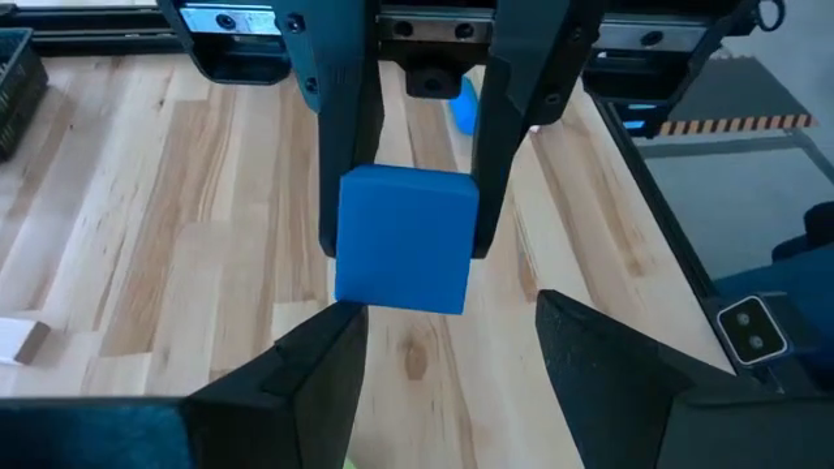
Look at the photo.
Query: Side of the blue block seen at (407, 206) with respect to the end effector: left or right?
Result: Left
